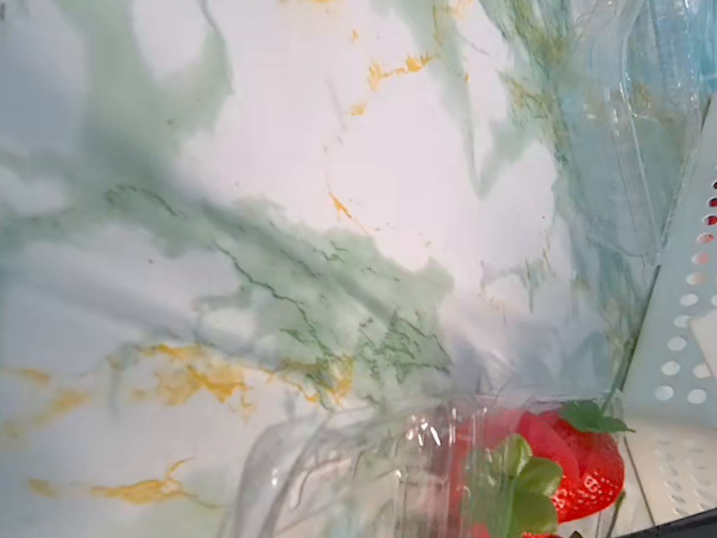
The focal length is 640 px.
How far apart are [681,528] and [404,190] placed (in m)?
0.16

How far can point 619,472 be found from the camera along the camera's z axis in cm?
22.9

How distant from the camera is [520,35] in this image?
9.54 inches

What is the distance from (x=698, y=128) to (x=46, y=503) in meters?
0.46

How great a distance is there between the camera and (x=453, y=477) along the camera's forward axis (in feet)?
0.67

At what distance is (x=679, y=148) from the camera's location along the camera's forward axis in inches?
16.11

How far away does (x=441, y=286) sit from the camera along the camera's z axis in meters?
0.20

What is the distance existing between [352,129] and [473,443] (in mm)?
102

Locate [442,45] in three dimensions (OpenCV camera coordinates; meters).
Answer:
(0.025, -0.062, 0.202)

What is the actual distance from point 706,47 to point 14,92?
1.532 ft

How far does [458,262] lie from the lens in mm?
213

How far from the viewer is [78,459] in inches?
4.47

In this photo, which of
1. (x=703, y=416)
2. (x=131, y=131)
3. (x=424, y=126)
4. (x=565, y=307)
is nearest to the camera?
(x=131, y=131)

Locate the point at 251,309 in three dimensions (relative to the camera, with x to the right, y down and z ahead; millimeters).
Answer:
(-24, 9, 145)

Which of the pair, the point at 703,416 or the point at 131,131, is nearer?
the point at 131,131

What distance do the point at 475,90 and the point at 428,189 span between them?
1.63 inches

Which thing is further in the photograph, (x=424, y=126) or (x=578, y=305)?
(x=578, y=305)

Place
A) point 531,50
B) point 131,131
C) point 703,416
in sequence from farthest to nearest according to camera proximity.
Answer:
1. point 703,416
2. point 531,50
3. point 131,131

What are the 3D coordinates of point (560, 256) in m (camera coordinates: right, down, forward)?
(0.086, -0.004, 0.275)

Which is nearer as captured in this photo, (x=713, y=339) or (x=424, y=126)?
(x=424, y=126)

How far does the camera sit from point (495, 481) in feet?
0.67

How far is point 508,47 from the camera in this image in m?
0.23
